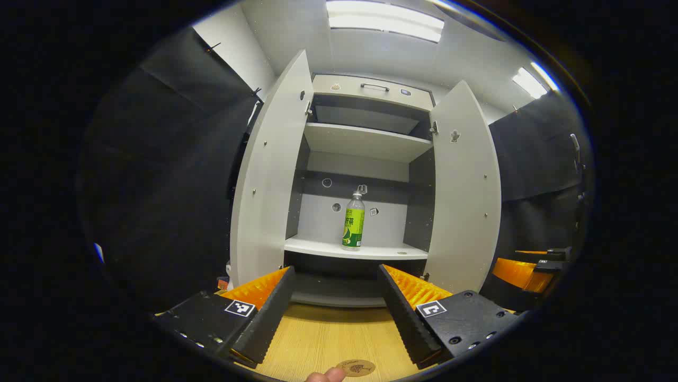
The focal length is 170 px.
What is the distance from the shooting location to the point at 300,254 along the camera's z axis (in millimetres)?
650

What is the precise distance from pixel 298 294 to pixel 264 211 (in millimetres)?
357

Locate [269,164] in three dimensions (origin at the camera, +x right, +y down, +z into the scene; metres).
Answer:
(-0.130, -0.060, 0.295)

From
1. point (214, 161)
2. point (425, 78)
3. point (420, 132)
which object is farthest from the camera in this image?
point (425, 78)

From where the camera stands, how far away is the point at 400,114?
1.935 feet

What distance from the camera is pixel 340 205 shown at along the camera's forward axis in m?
0.704

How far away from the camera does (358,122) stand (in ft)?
2.324

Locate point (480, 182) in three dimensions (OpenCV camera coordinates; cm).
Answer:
(30.6, -2.6, 27.3)

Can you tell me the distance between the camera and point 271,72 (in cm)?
150.7

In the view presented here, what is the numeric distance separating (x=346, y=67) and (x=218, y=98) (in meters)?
1.615

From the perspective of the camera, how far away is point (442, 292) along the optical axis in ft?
0.271

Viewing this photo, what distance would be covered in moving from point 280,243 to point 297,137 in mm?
330

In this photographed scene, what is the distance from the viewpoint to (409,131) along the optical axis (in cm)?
69.9

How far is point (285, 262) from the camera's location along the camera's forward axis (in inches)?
17.48

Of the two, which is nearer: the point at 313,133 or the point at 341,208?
the point at 313,133

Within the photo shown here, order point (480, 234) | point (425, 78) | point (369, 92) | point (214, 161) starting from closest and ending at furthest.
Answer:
point (480, 234)
point (369, 92)
point (214, 161)
point (425, 78)

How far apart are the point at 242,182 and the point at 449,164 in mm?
496

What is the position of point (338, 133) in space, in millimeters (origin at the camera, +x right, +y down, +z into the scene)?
(-3, -235, 562)

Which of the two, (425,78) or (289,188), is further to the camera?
(425,78)

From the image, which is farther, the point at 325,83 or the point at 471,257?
the point at 325,83

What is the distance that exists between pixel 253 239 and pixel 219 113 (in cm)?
92.2

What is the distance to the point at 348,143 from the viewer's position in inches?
24.58

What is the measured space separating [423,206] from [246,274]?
0.575 meters
